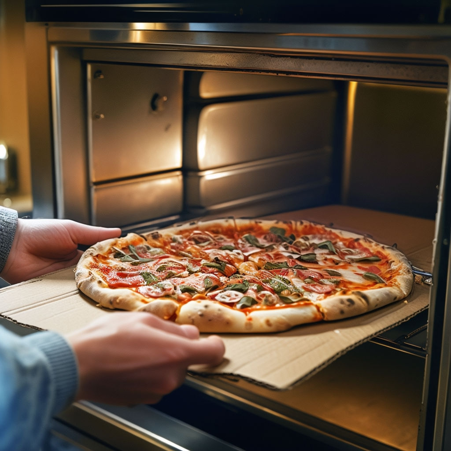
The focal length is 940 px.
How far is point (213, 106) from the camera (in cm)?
127.7
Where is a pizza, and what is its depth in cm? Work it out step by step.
Position in the image: (245, 275)
Opposite edges: (77, 271), (410, 275)
Apparent span = sqrt((410 - 77)^2 + (275 - 271)^2) = 333 px
Actual span ≈ 37.1 cm
Depth = focal length * actual span / apparent span = 940 * 37.1 / 333 = 104.7 cm
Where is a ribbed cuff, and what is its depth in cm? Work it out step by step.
Position in the image: (58, 366)
Opposite edges: (46, 331), (70, 403)
Apparent span = sqrt((70 - 46)^2 + (403 - 331)^2) = 76 px
Actual span ≈ 5.8 cm
Depth = focal length * actual span / apparent span = 940 * 5.8 / 76 = 71.7 cm
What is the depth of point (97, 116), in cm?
113.5
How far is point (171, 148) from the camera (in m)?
1.266
